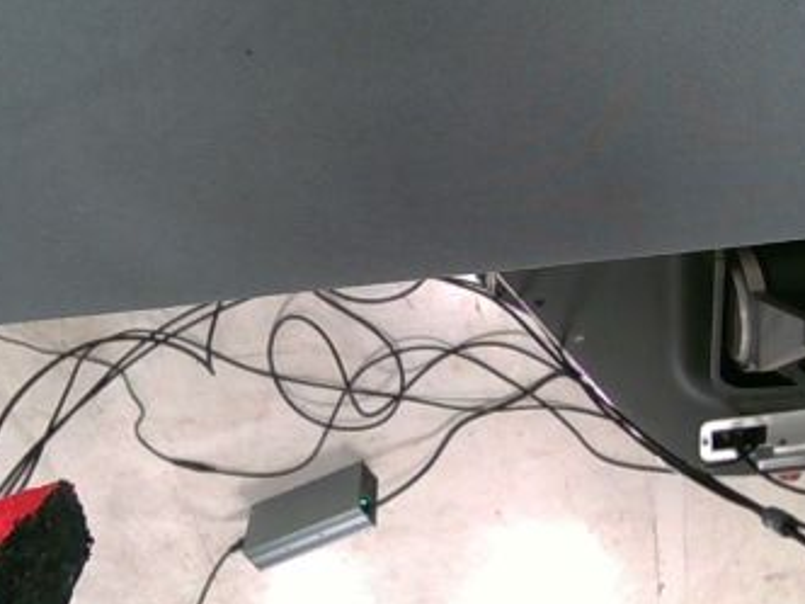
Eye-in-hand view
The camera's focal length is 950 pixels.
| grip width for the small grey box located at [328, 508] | 10.0 cm |
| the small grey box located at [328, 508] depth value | 148.8 cm |
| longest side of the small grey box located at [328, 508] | 23.1 cm |
